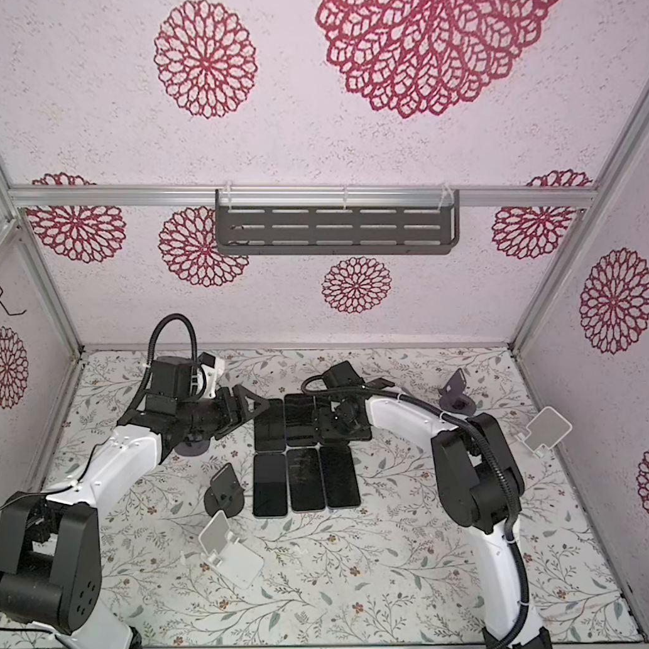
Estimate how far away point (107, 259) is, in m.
1.08
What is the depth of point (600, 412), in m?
0.98
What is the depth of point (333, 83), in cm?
81.1
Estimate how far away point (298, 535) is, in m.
0.92
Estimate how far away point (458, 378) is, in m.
1.05
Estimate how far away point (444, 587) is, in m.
0.85
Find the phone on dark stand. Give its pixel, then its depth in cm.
(269, 467), 100.1 cm
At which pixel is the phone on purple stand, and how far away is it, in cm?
(269, 431), 108.0 cm
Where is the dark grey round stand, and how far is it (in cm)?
(226, 494), 91.0 cm
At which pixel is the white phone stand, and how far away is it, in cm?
(242, 564), 87.4 cm
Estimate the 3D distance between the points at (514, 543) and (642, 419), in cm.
46.7
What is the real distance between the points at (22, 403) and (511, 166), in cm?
113.9
